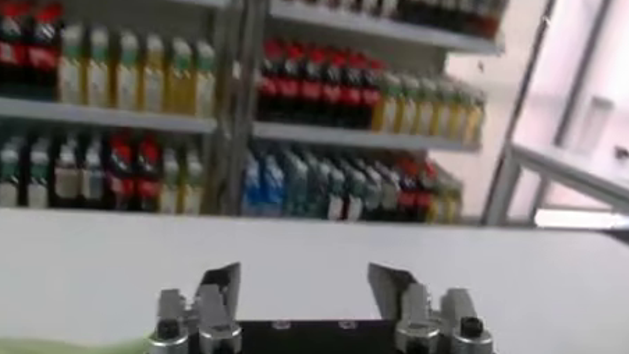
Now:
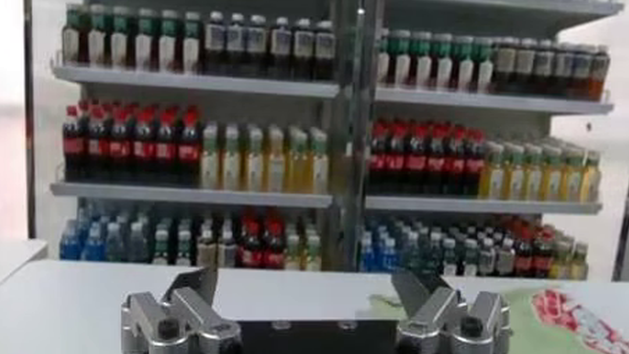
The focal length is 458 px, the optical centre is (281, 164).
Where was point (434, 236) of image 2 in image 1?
[324, 168]
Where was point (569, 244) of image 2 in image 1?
[449, 181]
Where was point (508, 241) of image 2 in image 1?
[395, 176]
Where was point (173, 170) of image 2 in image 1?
[22, 78]
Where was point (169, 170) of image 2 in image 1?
[16, 78]
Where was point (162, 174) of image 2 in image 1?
[6, 83]
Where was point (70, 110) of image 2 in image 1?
out of view
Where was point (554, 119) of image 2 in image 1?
[450, 55]
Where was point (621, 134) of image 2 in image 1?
[508, 77]
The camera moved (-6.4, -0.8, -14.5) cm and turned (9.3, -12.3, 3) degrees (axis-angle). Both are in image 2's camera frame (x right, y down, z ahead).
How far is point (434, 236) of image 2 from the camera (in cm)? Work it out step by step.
In image 1: (324, 168)
Lens distortion: small
With the camera's turn undone = (324, 168) rotated by (-9.3, 12.3, -3) degrees = (431, 240)
Disparity in y = 240 - 236 = 4 px, too small to triangulate
Depth by eye ~ 157.0 cm
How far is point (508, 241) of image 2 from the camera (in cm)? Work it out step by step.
In image 1: (395, 176)
Lens distortion: small
With the camera's turn undone = (395, 176) rotated by (-9.3, 12.3, -3) degrees = (513, 246)
Disparity in x = 513 - 508 = 5 px, too small to triangulate
Depth by eye ~ 159.3 cm
